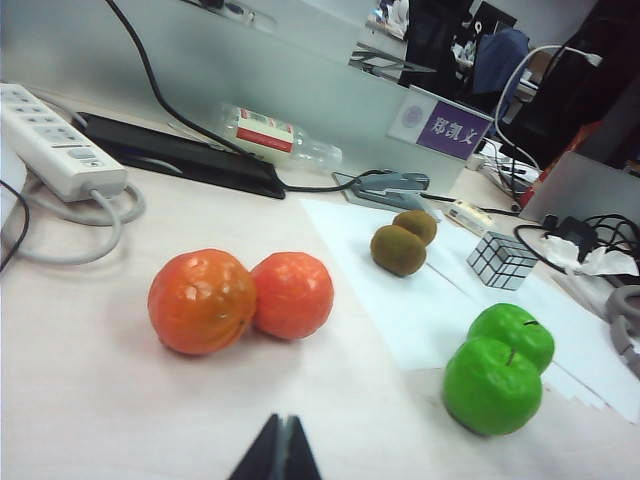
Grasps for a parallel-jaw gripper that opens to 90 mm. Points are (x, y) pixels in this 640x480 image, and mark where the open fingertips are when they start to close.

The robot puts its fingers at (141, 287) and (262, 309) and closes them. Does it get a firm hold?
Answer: Yes

